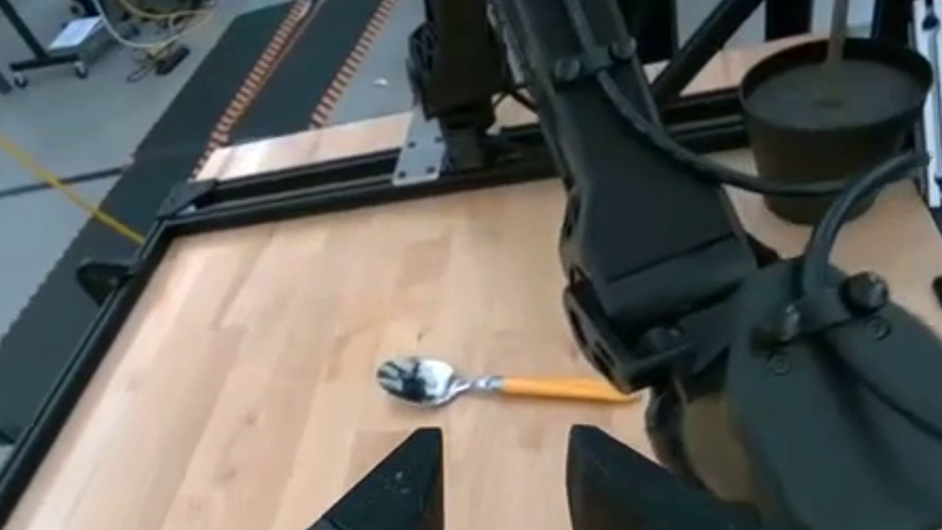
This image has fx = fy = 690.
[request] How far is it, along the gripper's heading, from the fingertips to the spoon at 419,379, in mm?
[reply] That'd be 380mm.
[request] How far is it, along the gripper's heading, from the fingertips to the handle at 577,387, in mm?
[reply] That'd be 344mm.
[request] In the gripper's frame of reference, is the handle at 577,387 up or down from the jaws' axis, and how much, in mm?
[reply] It's 140mm down in the gripper's frame.
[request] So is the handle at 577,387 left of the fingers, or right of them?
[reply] It's right for the handle at 577,387.
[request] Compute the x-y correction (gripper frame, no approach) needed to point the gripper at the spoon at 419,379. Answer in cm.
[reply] It's 3.1cm left and 14.9cm down in the gripper's frame.
